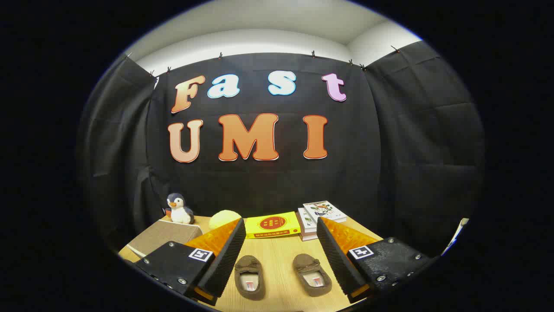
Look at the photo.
Operator: Find the distance between the plush penguin near (179, 209) and the camera. (Unit: centimetres)
Robot: That's 56.7cm.
Operator: closer to camera: the spot at pixel (307, 209) or the bench near (277, 251)?
Robot: The closer one is the bench near (277, 251).
Operator: What is the true 3D distance from the plush penguin near (179, 209) to the bench near (277, 251) in centimetres?
Robot: The distance is about 54.7cm.
Operator: How far away from the viewer does the spot at pixel (334, 251) sit in centimetres?
Robot: The depth is 8.0cm.
